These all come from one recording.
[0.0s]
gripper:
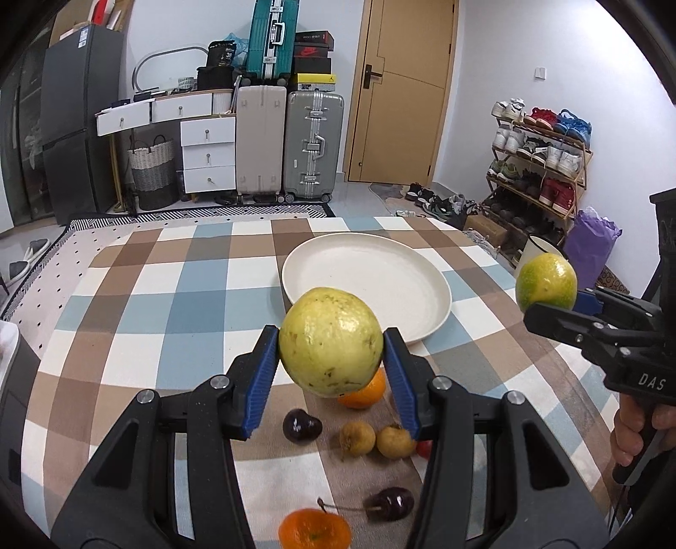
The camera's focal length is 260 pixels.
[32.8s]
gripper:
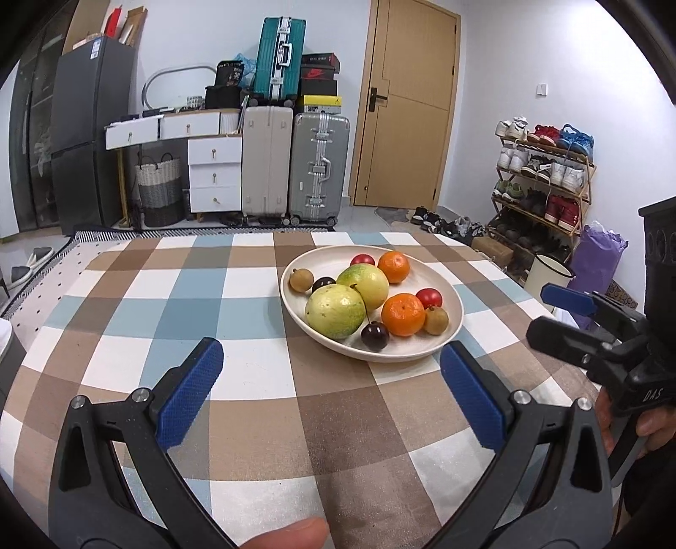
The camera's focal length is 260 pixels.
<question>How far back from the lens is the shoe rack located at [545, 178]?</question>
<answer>I'd say 992 millimeters.</answer>
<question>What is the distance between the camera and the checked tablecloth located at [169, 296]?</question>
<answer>Maybe 253 millimeters.</answer>
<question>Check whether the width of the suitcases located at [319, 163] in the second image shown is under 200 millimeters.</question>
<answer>no</answer>
